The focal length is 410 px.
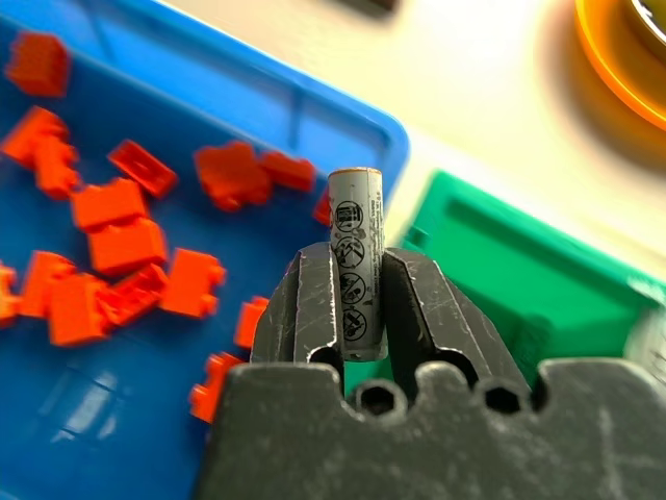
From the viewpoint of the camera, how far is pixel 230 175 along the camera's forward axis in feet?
0.745

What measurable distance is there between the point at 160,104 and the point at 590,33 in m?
0.308

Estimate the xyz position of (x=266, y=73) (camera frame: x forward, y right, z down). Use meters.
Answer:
(0.209, -0.031, -0.090)

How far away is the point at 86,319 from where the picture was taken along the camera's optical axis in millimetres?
195

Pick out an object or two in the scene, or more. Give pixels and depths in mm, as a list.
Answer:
- upright grey battery (356, 220): 101 mm

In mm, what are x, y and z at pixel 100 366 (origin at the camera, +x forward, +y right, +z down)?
(203, -114, 58)

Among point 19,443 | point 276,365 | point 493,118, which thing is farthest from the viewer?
point 493,118

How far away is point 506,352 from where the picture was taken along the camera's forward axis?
0.064 meters

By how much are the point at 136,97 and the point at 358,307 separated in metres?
0.217

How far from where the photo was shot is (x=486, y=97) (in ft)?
0.997

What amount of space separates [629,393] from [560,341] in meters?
0.179

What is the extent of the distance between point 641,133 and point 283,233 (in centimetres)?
28.3

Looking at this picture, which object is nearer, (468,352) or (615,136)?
(468,352)

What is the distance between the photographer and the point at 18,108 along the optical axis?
23.7cm

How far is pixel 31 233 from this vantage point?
0.220 meters

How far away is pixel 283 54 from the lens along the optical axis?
0.288m

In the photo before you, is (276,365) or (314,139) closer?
(276,365)

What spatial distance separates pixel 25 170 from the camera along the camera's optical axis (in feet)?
0.752
